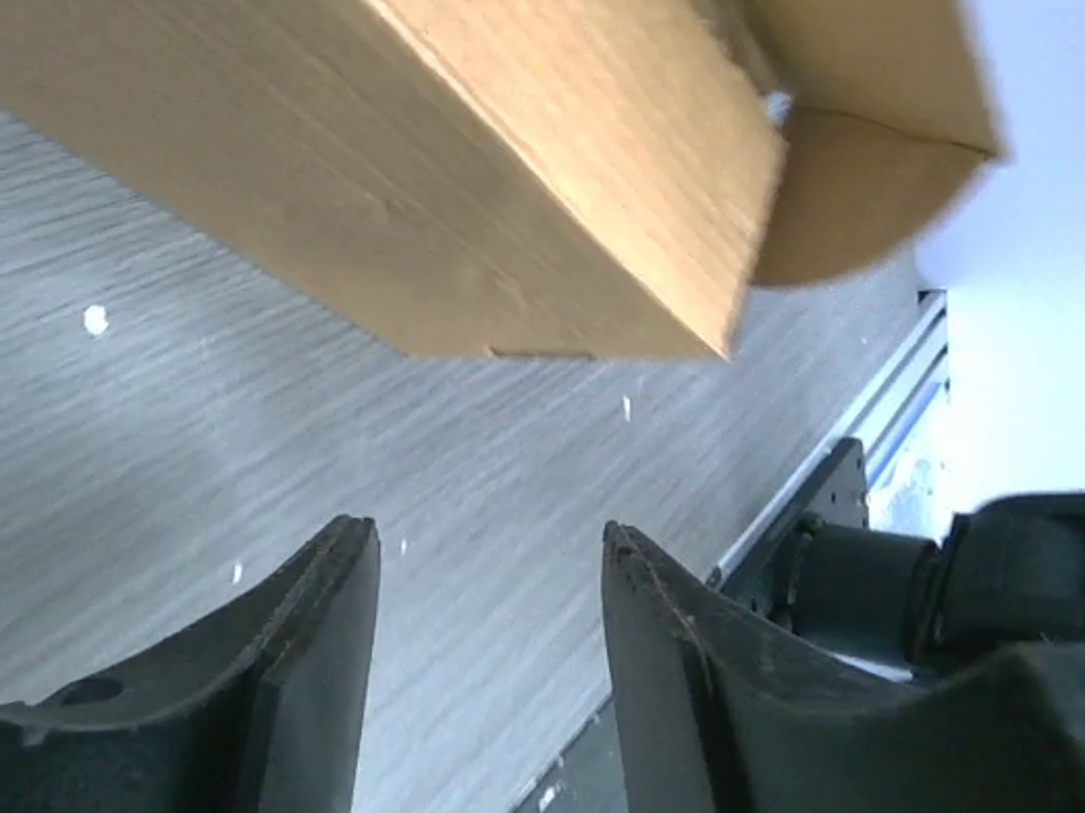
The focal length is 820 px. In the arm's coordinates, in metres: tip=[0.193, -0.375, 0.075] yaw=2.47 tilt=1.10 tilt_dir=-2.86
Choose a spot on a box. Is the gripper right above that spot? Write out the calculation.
Box: at (501, 148)
Spot straight below the gripper: (278, 511)
Offset right in the picture ≈ -0.023 m, after correcting for the viewing angle (in raw pixels, the point is right of the landing spot)
Offset up in the picture ≈ 0.062 m
Picture right, in the arm's axes = (cos(yaw), sin(yaw)) = (cos(2.47), sin(2.47)) = (-0.783, 0.622)
Picture up, in the arm's axes = (-sin(yaw), cos(yaw)) = (-0.622, -0.783)
Move = offset right * picture right + offset up * picture up = -0.023 * (-0.783, 0.622) + 0.062 * (-0.622, -0.783) = (-0.021, -0.063) m
Target = tip + move = (0.193, -0.375) + (-0.021, -0.063) = (0.172, -0.438) m
Length of the move = sqrt((-0.021)^2 + (-0.063)^2) = 0.066 m
Lined up (within 0.02 m)? 0.066 >= 0.02, so no
